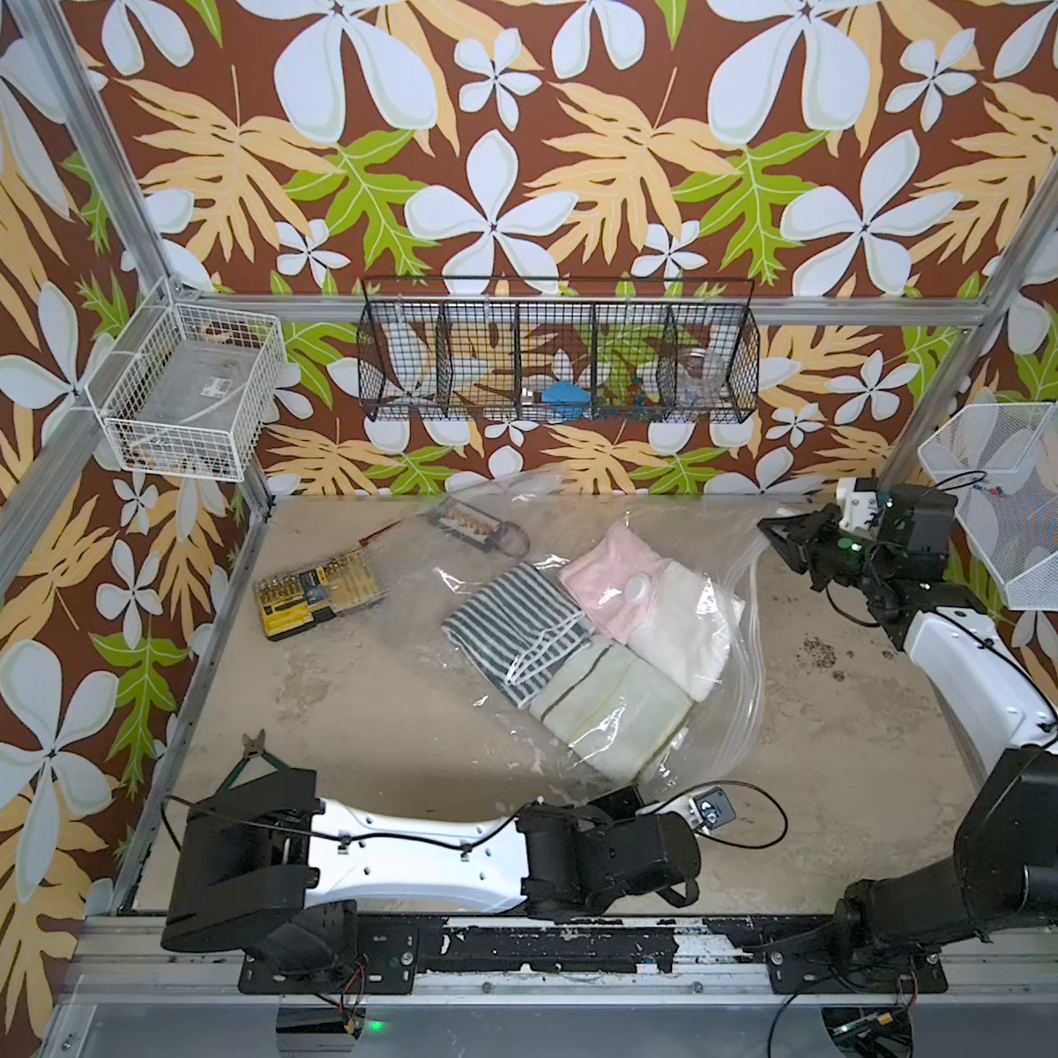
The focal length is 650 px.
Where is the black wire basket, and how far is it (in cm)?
(443, 350), 98.5 cm
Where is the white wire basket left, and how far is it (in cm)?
(179, 383), 89.0 cm
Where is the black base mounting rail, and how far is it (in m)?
(387, 956), 0.758 m
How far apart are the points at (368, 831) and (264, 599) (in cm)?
68.2
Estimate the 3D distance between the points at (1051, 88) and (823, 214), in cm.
26.3
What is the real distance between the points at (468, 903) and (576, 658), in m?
0.502
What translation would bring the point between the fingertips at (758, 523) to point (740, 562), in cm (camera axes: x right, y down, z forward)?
-3.2, 5.1, -2.4
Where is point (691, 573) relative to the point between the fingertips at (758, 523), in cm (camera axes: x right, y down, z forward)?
-7.0, 6.7, 7.6
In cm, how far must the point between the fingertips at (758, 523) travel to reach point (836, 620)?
17.2
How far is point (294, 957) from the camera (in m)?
0.604
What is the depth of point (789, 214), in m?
0.862
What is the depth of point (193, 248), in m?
0.901
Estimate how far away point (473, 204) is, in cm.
84.9
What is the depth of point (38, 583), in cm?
70.6
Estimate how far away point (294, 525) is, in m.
1.212
